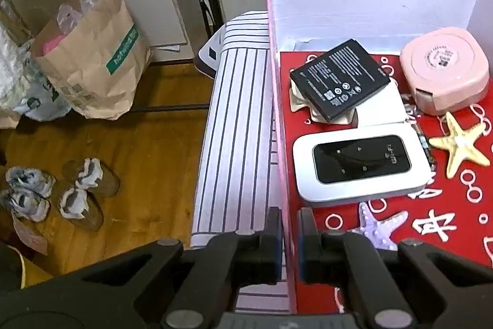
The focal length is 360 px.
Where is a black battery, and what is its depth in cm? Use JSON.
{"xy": [339, 80], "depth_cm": 26.8}
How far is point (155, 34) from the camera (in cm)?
122.2
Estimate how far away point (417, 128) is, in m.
0.270
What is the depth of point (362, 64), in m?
0.274
